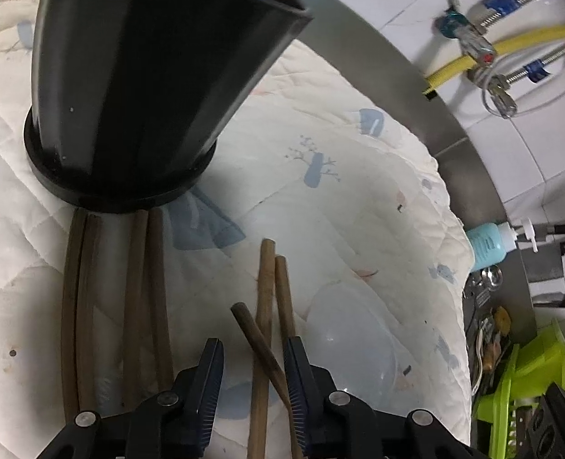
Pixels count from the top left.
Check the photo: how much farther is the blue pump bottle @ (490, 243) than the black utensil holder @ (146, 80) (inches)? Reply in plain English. The blue pump bottle @ (490, 243) is farther by 11.5 inches.
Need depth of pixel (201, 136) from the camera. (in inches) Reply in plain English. It's roughly 4.4 inches from the lens.
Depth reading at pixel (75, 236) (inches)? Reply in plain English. It's about 3.8 inches away.
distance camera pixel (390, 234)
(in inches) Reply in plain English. 10.5 inches from the camera.
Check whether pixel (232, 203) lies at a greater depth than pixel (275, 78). No
